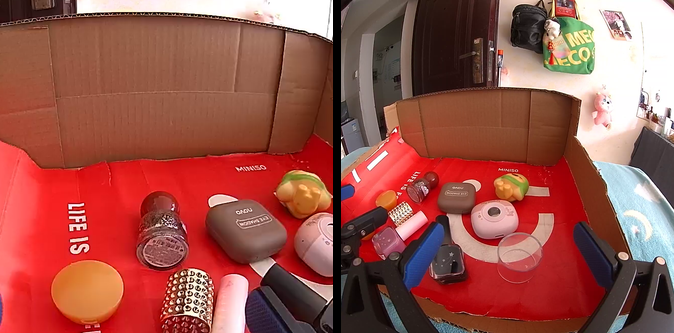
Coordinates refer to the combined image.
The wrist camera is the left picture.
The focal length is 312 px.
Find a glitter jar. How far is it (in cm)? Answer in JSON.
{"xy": [163, 230], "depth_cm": 17.4}
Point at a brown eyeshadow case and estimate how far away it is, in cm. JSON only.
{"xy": [246, 228], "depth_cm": 18.5}
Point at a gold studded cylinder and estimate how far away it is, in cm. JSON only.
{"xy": [188, 304], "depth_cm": 13.6}
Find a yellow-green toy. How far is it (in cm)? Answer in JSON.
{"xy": [304, 193], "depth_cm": 20.6}
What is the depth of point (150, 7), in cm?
91.5
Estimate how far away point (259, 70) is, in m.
0.253
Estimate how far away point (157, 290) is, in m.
0.171
